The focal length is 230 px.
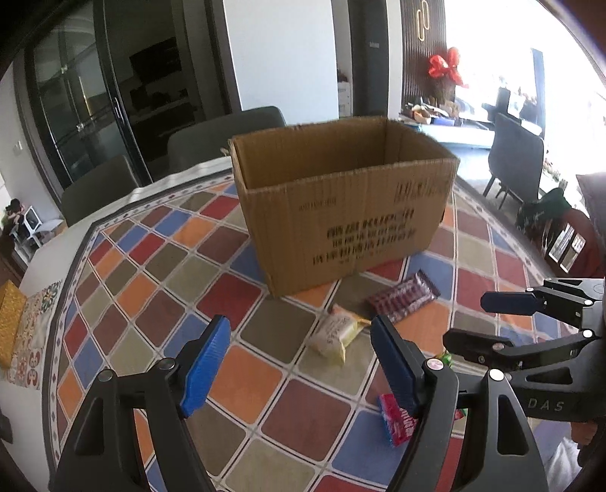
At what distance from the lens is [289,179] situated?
0.315 meters

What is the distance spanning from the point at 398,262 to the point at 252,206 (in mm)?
215

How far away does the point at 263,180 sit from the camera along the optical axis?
0.305 meters

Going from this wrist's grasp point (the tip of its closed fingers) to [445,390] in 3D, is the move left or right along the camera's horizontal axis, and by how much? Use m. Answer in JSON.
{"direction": "right", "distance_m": 0.047}

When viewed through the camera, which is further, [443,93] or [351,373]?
[443,93]

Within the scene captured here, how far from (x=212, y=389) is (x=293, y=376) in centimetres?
8.9

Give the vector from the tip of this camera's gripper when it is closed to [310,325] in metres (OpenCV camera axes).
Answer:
(0.011, 0.040, 0.119)

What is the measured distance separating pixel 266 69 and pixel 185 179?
0.932 meters

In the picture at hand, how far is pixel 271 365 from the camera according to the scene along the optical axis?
222mm

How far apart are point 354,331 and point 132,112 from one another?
3780mm

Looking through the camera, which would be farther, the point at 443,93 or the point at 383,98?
the point at 383,98

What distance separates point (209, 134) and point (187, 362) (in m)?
0.677

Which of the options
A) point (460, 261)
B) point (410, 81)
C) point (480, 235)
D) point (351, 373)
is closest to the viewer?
point (351, 373)

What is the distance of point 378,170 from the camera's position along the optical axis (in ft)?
0.574

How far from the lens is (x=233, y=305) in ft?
0.897

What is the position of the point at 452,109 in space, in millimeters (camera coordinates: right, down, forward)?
(1676, -1638, 1770)

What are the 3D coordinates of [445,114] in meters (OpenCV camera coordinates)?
(1.535, -1.507, 1.751)

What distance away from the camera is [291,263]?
0.232 meters

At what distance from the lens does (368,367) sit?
0.210 metres

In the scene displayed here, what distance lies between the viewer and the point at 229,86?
0.974m

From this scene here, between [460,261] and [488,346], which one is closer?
[488,346]

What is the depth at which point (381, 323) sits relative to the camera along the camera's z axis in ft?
0.334

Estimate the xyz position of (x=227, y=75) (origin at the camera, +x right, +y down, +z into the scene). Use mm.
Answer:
(-389, -974, 920)

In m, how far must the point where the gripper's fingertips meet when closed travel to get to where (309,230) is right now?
0.094

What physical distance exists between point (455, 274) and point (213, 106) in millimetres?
1548

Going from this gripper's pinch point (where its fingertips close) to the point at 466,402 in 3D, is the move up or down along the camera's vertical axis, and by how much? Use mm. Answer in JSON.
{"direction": "down", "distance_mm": 17}

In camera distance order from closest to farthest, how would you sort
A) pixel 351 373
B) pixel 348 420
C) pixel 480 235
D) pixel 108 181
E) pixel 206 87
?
pixel 348 420
pixel 351 373
pixel 480 235
pixel 108 181
pixel 206 87
